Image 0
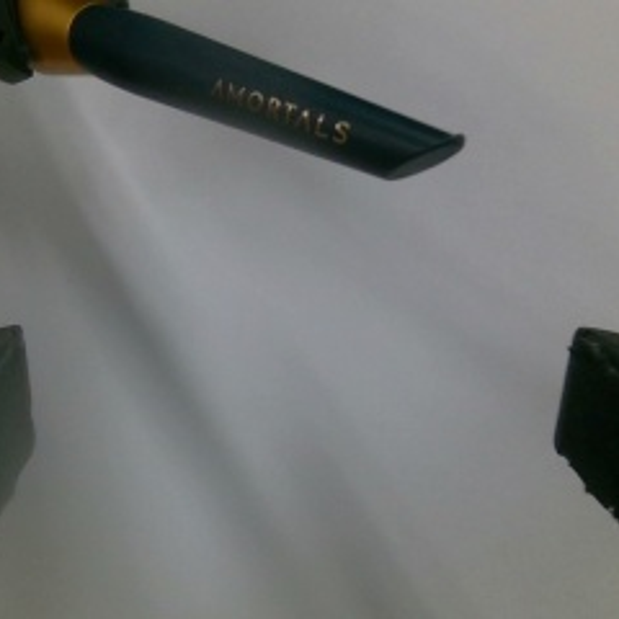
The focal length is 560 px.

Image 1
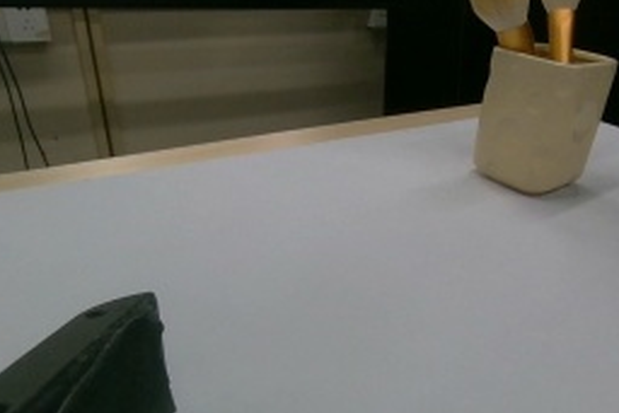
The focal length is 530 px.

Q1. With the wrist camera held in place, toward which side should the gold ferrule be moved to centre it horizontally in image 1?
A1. Left

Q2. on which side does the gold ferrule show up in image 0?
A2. Left

